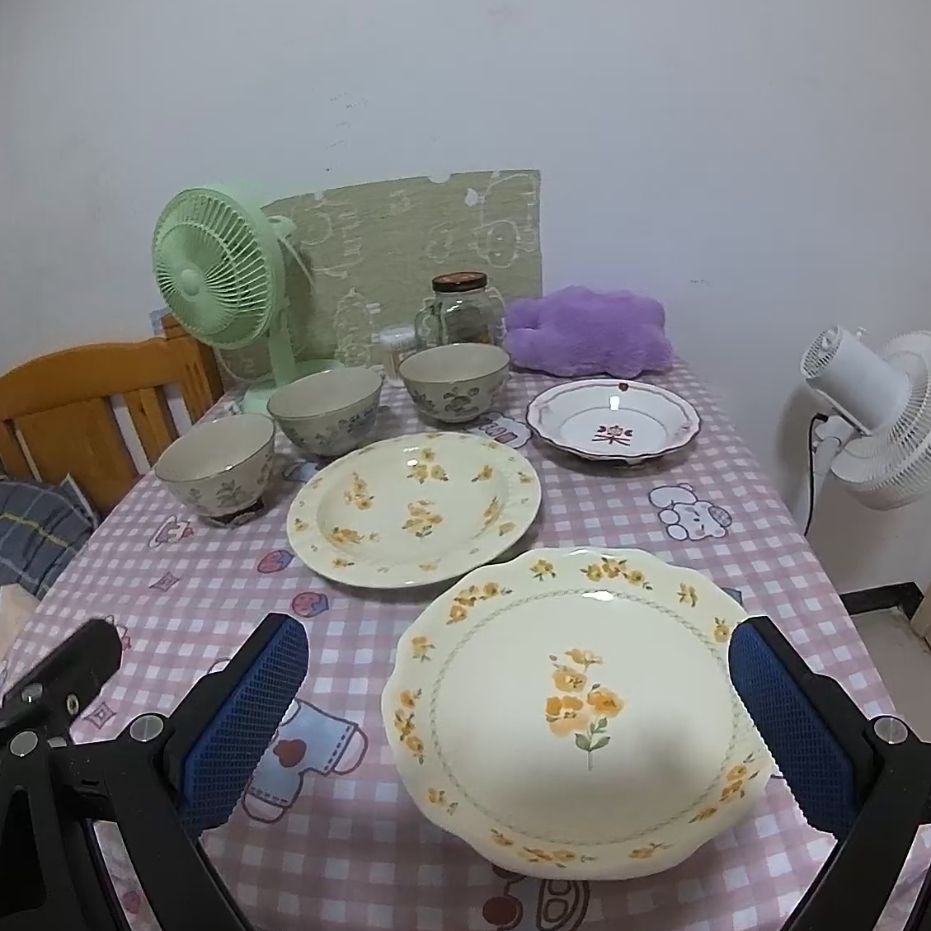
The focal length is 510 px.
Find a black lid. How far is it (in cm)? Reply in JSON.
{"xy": [463, 279], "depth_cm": 60.1}
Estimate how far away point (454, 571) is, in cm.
32.3
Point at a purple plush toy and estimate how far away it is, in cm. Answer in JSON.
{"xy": [573, 331], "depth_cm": 64.0}
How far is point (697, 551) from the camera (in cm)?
37.4
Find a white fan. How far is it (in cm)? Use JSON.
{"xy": [903, 402], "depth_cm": 55.4}
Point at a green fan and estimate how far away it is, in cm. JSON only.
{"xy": [216, 246], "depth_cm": 44.7}
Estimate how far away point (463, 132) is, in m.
0.58
